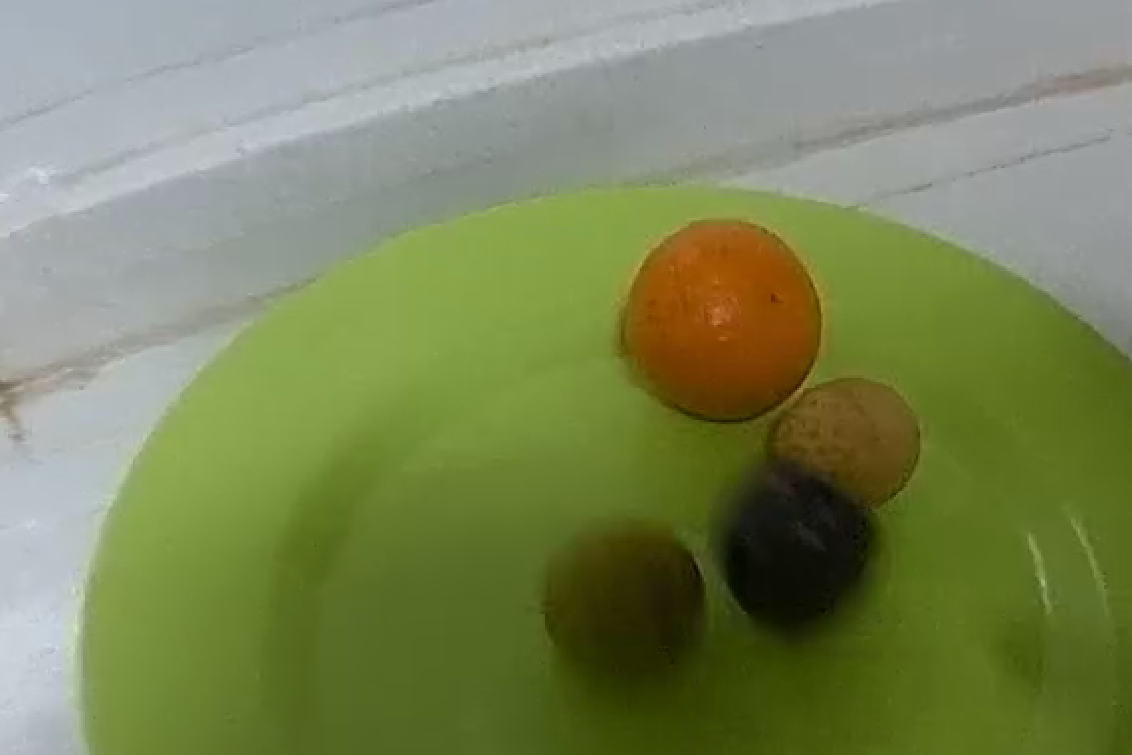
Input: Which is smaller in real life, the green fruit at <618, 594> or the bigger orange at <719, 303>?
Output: the green fruit
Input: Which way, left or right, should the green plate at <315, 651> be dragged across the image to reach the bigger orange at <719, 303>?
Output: right
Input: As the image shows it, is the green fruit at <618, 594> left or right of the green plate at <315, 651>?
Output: right
